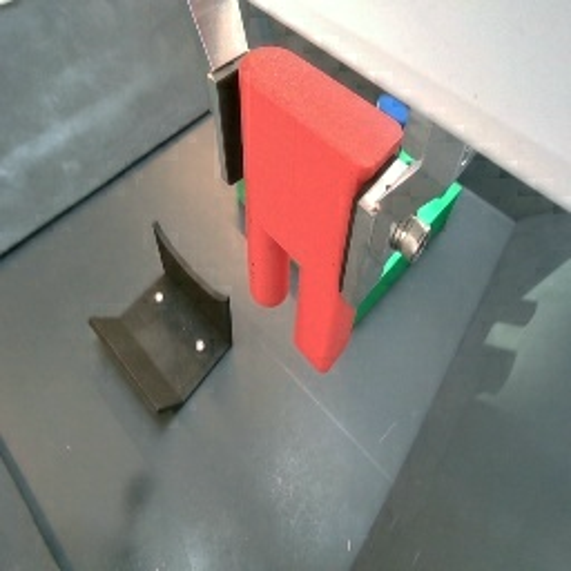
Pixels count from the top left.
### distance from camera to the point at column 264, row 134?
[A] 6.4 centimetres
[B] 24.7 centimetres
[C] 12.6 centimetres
C

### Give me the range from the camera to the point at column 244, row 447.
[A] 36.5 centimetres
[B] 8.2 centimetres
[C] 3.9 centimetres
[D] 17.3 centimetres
A

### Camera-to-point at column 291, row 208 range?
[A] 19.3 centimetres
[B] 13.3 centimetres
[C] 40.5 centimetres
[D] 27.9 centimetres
B

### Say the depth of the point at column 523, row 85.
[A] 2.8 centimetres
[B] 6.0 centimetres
B

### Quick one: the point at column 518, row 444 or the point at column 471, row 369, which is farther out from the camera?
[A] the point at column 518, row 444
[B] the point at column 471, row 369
B

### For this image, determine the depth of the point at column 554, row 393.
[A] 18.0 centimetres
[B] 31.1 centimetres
B

